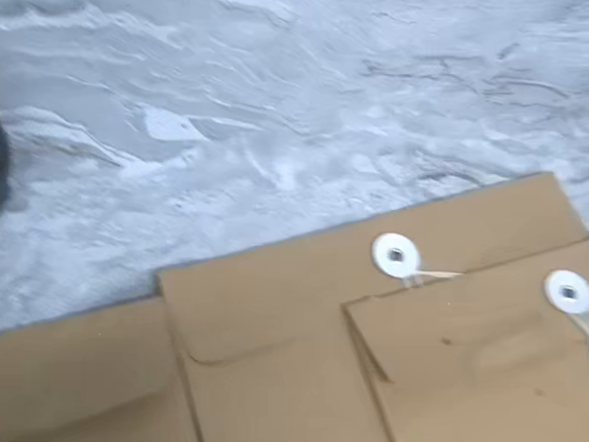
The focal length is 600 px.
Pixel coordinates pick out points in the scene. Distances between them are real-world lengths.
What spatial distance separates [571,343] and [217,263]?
7.24 inches

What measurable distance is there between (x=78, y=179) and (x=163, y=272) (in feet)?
0.22

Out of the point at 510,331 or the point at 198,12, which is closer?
the point at 510,331

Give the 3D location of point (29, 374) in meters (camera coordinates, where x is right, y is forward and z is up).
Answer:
(-0.112, 0.250, -0.061)

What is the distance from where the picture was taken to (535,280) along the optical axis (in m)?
0.32

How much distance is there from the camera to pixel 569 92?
40.5cm

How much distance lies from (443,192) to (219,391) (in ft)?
0.55

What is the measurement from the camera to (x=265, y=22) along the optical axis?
390mm

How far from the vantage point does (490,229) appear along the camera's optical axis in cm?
33.3

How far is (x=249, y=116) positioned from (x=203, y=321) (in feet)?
0.41

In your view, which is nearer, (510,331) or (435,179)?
(510,331)

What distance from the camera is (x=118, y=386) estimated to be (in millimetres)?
254

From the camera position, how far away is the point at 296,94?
36.4 cm

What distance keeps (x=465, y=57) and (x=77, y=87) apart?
24.4 centimetres

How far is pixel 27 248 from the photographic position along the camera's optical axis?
11.16 inches

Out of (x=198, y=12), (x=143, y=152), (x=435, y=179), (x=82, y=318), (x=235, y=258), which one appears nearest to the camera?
(x=82, y=318)

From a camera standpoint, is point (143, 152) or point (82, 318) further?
point (143, 152)

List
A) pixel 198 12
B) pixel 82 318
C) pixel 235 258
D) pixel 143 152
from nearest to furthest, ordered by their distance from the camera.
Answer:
pixel 82 318 < pixel 235 258 < pixel 143 152 < pixel 198 12

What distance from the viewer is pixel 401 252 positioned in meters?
0.32

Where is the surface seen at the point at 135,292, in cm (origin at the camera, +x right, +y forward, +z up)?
(-7.5, 28.1, -3.2)

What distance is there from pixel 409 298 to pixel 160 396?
12.9cm

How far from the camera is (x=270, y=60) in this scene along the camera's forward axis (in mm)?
374

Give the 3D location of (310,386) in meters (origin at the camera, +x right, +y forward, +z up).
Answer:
(0.007, 0.268, -0.071)
